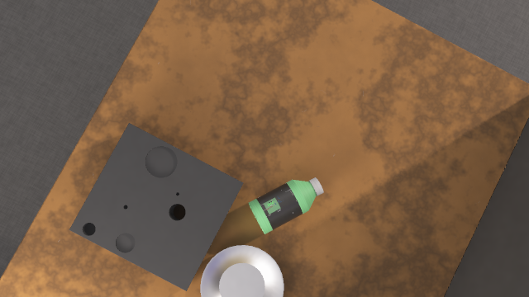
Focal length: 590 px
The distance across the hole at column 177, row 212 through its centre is 2.7 centimeters.
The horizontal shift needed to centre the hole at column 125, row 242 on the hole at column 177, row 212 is 9.4 centimeters.
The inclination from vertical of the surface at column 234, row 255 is 68°.
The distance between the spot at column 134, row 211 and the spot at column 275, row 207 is 22.8 centimeters.
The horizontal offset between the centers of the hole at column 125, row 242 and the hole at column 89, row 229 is 6.1 centimeters.
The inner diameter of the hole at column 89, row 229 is 2.1 centimeters.
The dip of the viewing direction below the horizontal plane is 83°.
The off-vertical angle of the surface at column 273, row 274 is 69°.
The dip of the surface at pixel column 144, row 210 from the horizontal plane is 0°.
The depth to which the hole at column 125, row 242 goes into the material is 0.4 centimeters.
